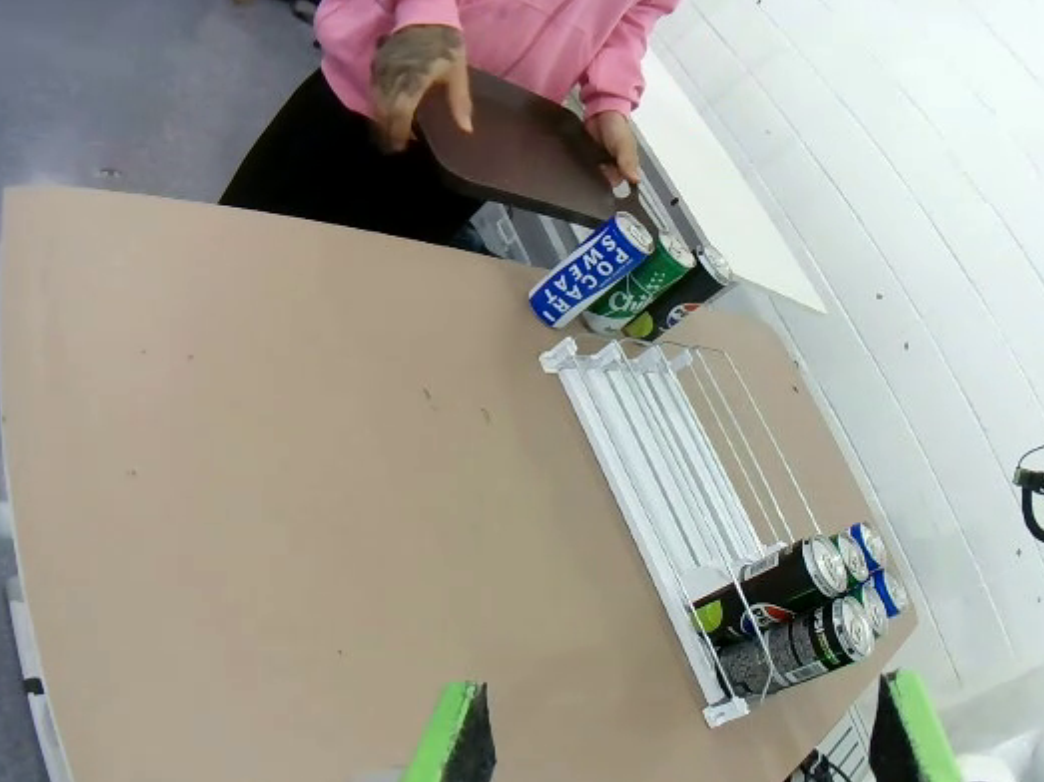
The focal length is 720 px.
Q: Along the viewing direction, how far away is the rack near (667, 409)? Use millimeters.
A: 806 mm
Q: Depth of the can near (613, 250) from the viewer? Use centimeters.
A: 65.8 cm
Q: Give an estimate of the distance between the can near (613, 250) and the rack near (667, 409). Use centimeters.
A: 21.2 cm
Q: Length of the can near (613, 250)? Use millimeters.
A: 141 mm
